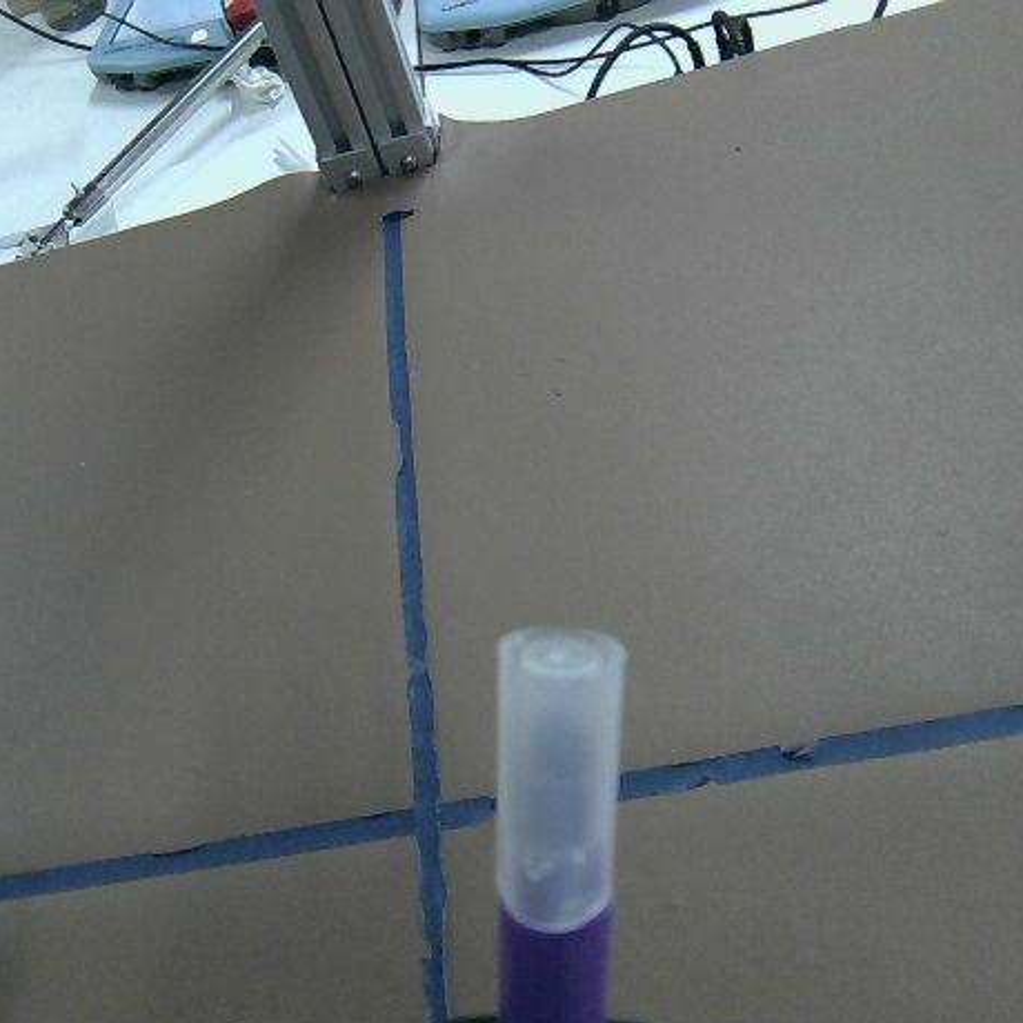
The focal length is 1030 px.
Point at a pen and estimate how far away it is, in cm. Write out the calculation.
Pixel: (559, 677)
Opposite edges: (498, 847), (611, 849)
Span in the image = sqrt((611 - 498)^2 + (849 - 847)^2) = 113 px
Real span ≈ 1.4 cm
Depth = focal length * real span / span in the image = 1030 * 1.4 / 113 = 12.8 cm
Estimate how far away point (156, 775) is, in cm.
41.0
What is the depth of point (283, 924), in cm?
36.2
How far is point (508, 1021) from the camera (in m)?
0.135
